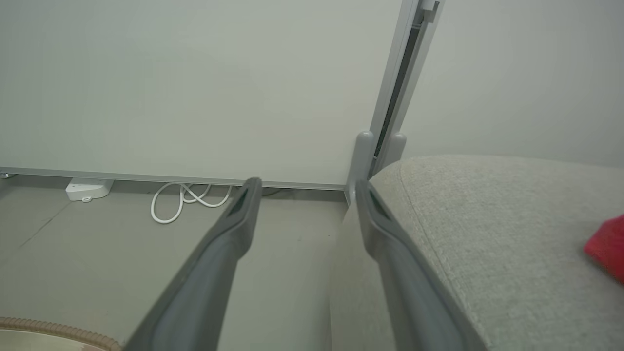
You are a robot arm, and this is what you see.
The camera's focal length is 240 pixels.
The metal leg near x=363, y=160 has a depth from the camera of 0.601 m.
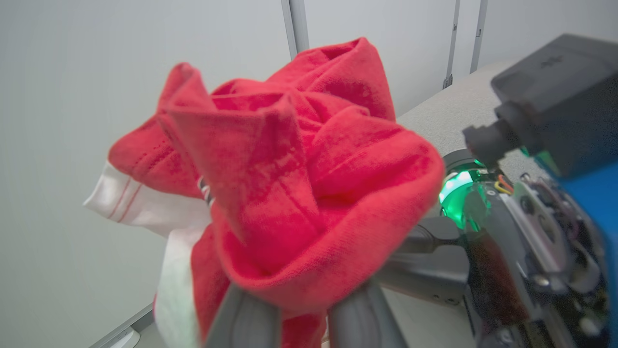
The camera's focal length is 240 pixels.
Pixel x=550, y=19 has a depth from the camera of 0.942 m.
